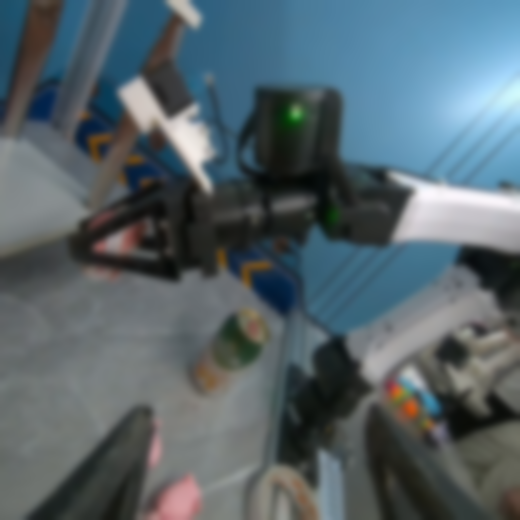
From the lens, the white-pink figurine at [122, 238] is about 229 millimeters away.
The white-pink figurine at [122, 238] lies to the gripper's left.
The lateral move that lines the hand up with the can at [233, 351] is 28 millimeters left.
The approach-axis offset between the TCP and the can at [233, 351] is 222 millimeters.
